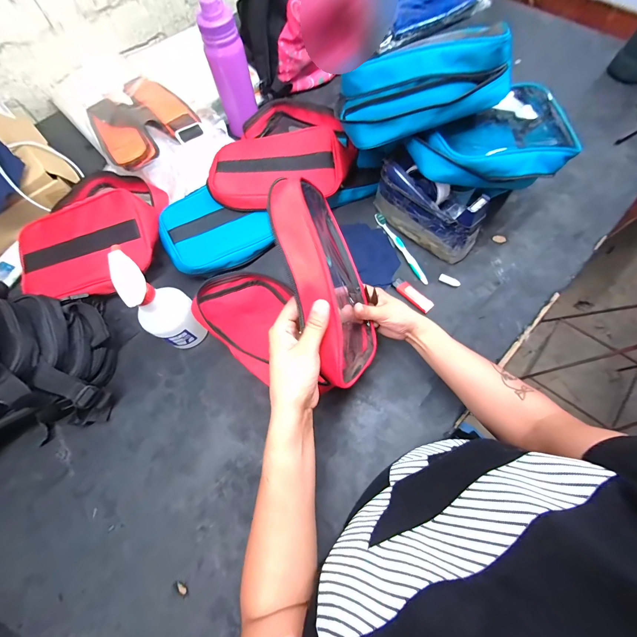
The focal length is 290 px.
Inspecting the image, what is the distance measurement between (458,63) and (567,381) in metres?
1.343

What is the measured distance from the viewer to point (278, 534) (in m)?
0.269

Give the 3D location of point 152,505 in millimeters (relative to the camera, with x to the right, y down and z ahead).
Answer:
(-242, 273, 419)

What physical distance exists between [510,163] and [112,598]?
829 mm

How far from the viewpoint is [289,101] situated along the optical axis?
2.127ft

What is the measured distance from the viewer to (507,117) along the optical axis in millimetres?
481

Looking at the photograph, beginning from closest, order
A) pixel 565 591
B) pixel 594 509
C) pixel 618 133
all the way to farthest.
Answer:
pixel 565 591, pixel 594 509, pixel 618 133

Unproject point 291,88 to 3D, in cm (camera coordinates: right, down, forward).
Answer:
(-6.7, -58.4, 73.0)

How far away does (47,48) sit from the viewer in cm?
72.7

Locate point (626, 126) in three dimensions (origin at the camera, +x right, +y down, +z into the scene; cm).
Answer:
(69.5, -43.3, 65.1)

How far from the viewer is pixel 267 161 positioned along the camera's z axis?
1.837 ft

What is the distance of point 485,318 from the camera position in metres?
0.499

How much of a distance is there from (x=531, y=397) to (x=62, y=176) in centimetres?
92.3

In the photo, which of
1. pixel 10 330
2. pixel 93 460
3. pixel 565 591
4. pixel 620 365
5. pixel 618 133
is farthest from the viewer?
pixel 620 365

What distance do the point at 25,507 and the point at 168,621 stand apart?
0.897ft

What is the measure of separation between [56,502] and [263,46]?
95.6 cm

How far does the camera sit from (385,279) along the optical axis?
53.9 cm

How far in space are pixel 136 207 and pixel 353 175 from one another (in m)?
0.447

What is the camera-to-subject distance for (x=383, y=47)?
787mm

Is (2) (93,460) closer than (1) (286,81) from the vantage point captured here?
Yes

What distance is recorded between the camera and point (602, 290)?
1.281 meters

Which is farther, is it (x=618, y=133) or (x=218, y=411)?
(x=618, y=133)

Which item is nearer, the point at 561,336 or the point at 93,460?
the point at 93,460
